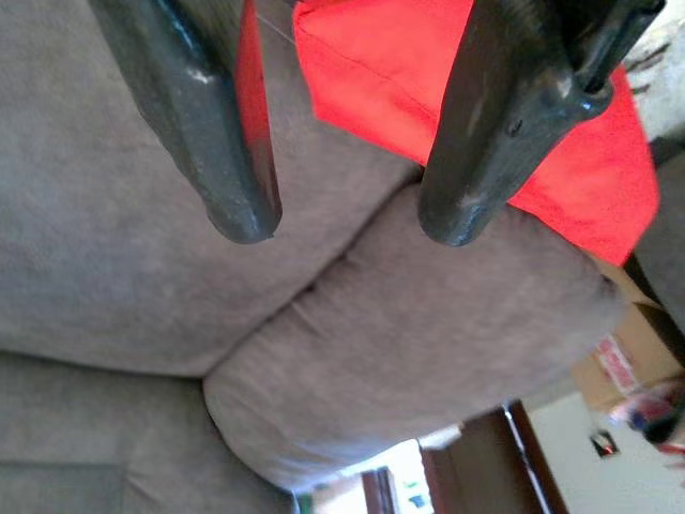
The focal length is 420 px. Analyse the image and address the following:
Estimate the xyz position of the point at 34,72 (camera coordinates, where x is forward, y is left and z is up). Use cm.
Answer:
(28.4, 21.0, 12.5)

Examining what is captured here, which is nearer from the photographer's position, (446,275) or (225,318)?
(446,275)

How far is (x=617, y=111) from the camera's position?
298 millimetres

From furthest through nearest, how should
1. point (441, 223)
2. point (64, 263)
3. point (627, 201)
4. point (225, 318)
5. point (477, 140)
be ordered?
point (225, 318)
point (64, 263)
point (627, 201)
point (441, 223)
point (477, 140)

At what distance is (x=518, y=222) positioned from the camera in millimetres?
368

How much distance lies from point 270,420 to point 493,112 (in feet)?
1.903

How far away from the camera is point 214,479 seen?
60.3 cm

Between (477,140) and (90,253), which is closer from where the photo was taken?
(477,140)

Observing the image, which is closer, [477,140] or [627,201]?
[477,140]

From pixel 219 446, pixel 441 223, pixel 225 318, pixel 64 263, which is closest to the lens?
pixel 441 223

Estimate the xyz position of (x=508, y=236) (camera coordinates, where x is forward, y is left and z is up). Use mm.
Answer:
(365, -141, 18)

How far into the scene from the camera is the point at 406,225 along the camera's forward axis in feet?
1.300

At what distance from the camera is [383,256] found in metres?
0.411

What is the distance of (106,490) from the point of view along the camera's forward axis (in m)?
0.535

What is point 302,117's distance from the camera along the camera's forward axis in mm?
353

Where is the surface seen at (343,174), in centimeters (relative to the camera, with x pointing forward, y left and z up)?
(39.5, 0.2, 7.7)

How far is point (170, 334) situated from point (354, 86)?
15.95 inches

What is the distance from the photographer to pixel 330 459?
60.9 cm

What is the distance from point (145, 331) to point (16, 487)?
8.93 inches

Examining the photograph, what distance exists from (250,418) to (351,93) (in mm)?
486

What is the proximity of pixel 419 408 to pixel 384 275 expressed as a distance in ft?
0.569

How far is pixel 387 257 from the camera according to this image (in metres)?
0.407

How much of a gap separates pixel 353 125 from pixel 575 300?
26.2 cm
